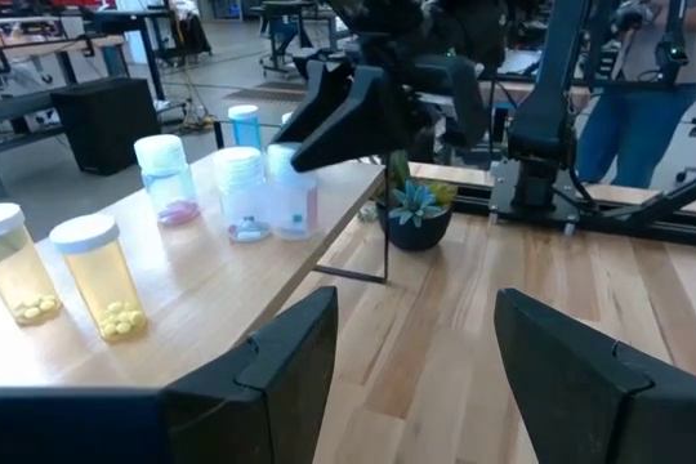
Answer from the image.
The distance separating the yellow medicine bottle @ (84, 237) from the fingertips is 0.17 m.
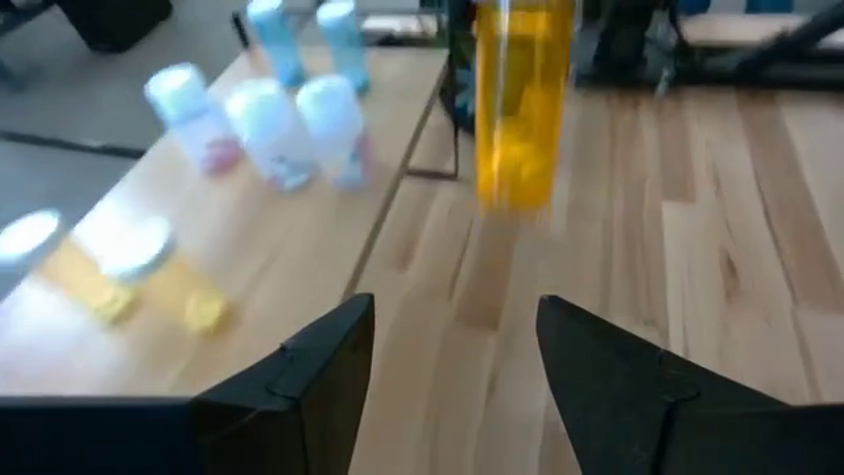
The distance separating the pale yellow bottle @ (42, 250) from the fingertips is 0.20 m.
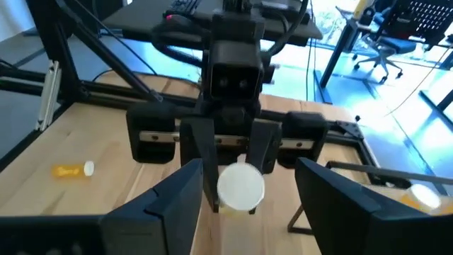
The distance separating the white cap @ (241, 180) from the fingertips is 0.04 m.
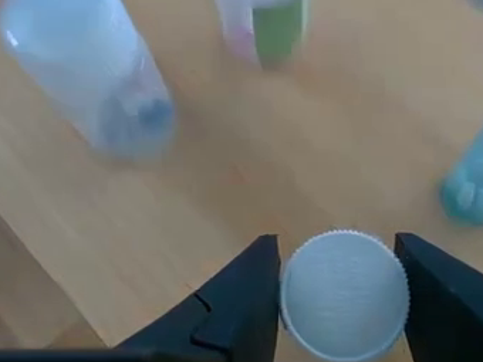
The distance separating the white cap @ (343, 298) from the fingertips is 0.02 m.
